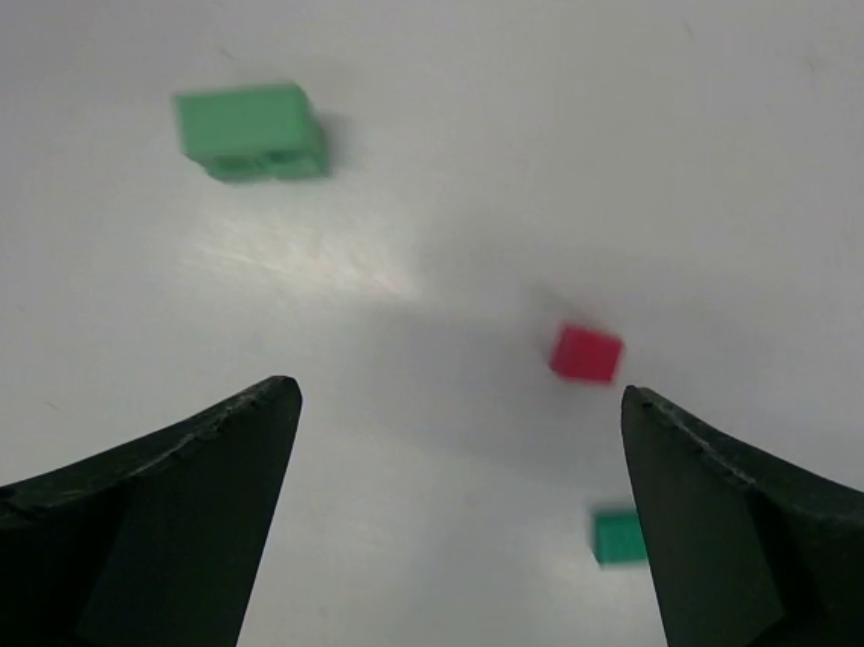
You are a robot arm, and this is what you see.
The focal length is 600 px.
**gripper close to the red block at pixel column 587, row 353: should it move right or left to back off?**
Left

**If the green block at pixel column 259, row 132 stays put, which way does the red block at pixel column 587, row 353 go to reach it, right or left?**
Left

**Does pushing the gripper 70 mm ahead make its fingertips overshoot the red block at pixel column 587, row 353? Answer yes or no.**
No

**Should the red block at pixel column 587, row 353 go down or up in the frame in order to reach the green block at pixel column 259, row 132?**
Up

